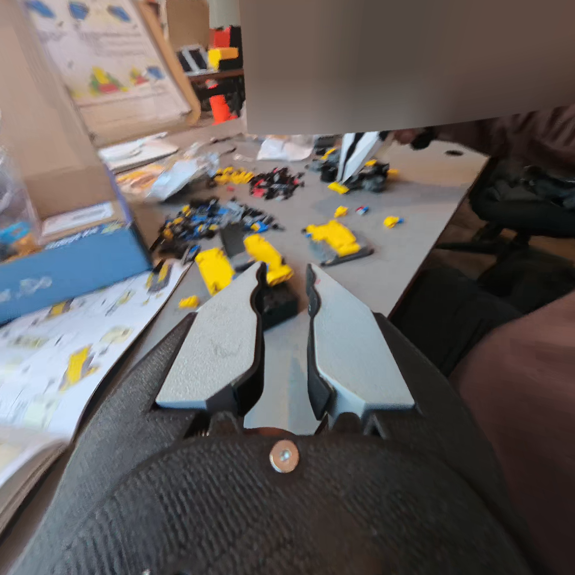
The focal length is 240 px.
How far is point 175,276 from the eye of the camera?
267mm

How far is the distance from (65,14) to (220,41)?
16.781 ft

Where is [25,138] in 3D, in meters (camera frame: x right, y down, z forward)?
(-0.363, -0.206, 0.335)

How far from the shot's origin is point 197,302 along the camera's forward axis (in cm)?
24.0

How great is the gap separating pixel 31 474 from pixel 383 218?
15.99 inches

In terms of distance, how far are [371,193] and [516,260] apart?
0.553m

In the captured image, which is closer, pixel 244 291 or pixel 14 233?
pixel 244 291

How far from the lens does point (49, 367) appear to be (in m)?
0.185

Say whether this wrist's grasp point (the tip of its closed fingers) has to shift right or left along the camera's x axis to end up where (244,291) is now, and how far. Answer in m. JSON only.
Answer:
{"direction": "left", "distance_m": 0.018}

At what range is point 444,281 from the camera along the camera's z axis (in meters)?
0.381

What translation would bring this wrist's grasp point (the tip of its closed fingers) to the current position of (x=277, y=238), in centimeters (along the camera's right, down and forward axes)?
(-1.3, -4.9, 16.5)

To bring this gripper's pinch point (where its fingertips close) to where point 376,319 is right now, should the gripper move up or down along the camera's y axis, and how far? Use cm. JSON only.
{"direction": "down", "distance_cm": 2.7}

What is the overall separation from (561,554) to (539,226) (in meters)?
0.989

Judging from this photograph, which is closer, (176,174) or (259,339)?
(259,339)

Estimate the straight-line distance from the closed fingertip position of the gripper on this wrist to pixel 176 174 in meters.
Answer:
0.314

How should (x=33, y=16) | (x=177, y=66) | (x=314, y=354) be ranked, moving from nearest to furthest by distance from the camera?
(x=314, y=354) < (x=33, y=16) < (x=177, y=66)

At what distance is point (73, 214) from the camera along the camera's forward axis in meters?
0.369

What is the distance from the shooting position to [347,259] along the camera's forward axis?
10.91 inches

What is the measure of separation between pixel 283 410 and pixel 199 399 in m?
0.121

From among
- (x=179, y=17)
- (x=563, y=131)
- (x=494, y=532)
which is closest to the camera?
(x=494, y=532)

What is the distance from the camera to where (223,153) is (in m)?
0.571

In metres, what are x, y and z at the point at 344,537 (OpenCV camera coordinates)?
(0.009, 0.041, 0.040)

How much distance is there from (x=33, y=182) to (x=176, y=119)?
302mm

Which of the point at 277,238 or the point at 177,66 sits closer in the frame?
the point at 277,238

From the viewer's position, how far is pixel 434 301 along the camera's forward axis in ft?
1.163

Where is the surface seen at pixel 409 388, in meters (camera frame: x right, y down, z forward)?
(0.034, 0.028, 0.067)

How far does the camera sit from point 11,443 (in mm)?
143
